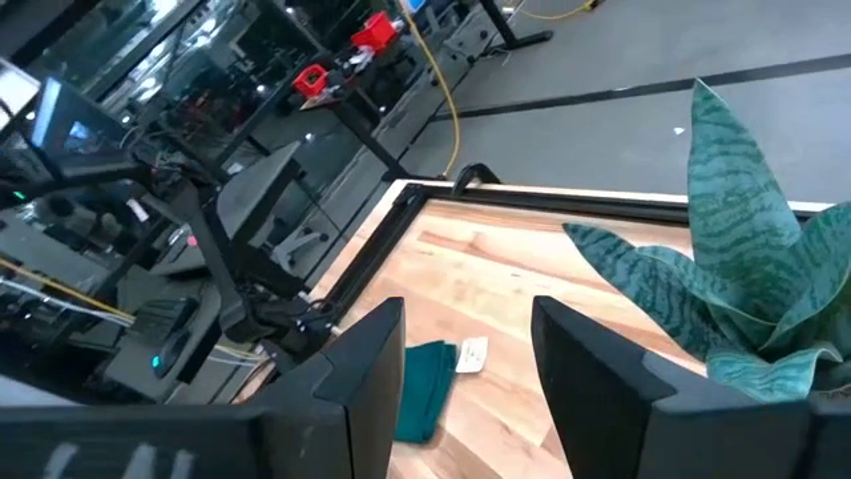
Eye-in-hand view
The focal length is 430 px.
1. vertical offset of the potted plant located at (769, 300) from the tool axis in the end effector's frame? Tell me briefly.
Move the gripper 6.3 cm down.
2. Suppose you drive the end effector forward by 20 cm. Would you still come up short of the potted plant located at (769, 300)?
Nope.
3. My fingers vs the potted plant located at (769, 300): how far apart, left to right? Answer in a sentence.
Measured left/right from the fingertips, the potted plant located at (769, 300) sits 18.1 cm to the right.
